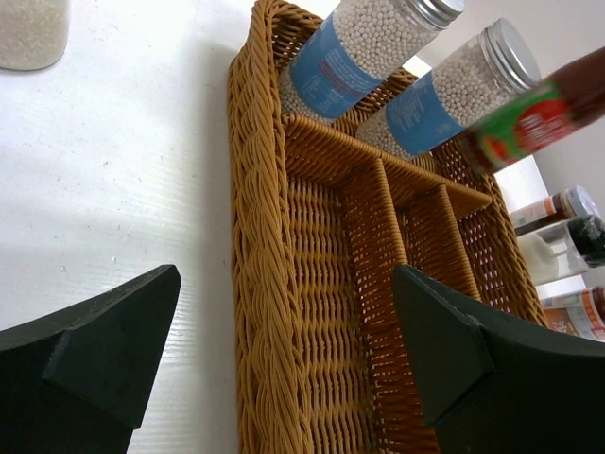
### Along the camera's viewing axis, how much farther is point (209, 190) than point (527, 371)?
19.2cm

### The tray located at (321, 285) is how far from the camera?
26.8cm

### Let me know the depth of point (129, 92).
24.7cm

